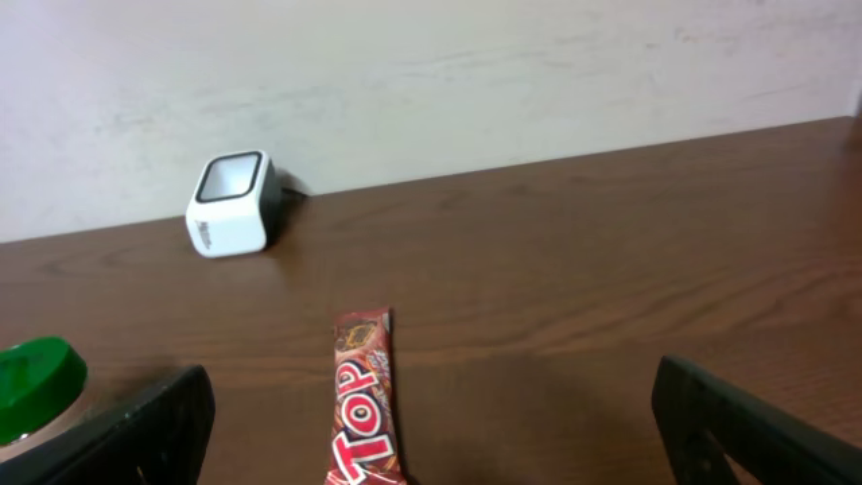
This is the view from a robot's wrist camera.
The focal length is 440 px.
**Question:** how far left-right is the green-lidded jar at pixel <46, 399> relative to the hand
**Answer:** Best guess: 0.215 meters to the left.

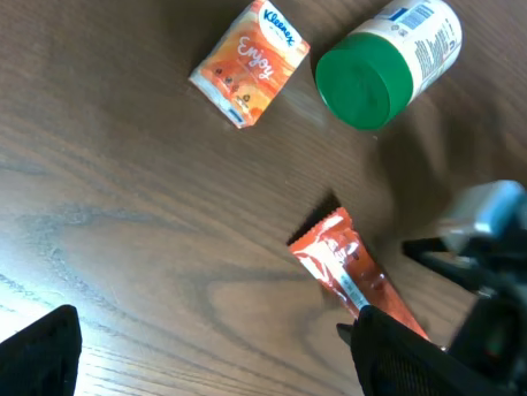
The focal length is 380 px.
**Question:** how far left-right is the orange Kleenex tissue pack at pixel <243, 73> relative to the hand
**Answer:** Best guess: 0.019 meters to the right.

